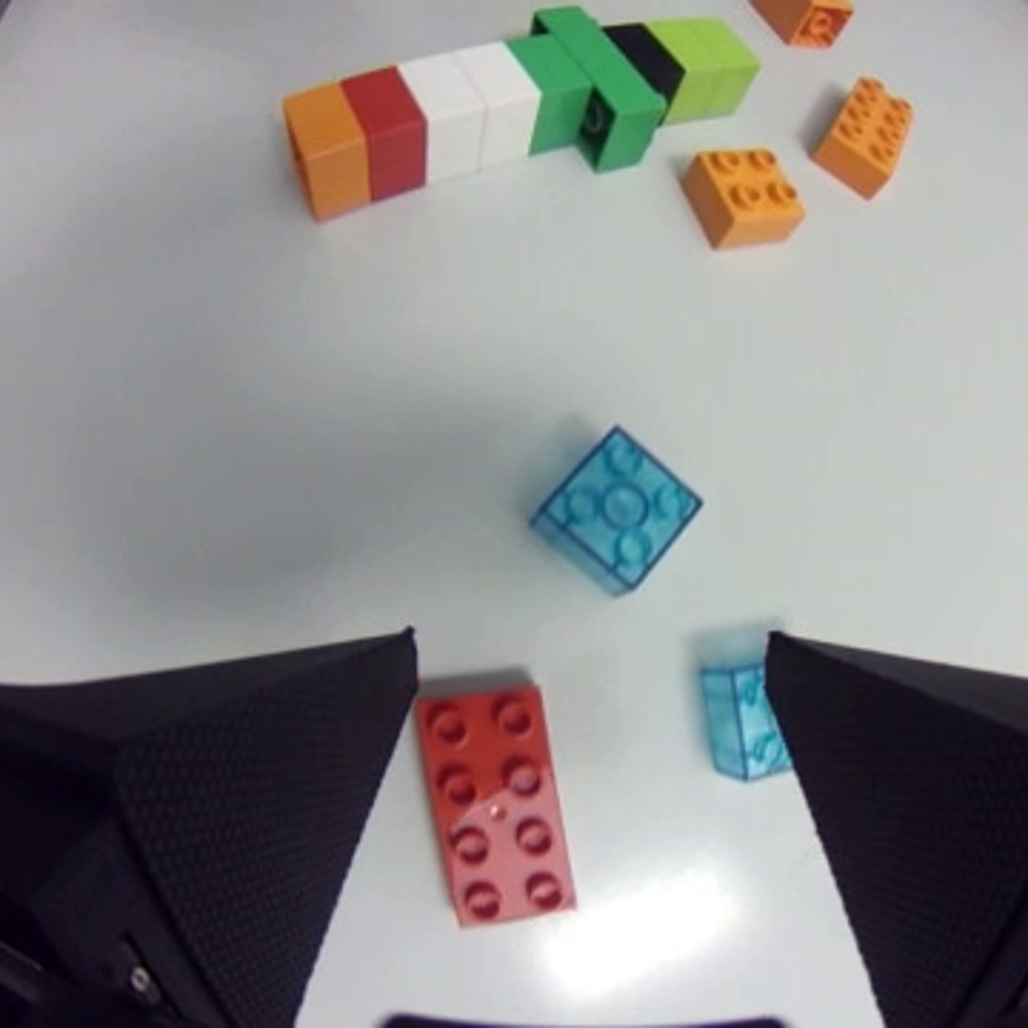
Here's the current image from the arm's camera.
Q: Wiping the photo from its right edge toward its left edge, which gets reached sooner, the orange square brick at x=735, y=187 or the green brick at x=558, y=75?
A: The orange square brick.
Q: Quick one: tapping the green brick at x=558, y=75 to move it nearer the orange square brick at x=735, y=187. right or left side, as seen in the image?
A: Left.
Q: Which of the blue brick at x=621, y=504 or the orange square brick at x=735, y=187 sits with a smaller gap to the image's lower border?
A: The blue brick.
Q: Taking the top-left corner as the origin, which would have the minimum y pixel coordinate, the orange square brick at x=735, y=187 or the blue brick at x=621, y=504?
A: The orange square brick.
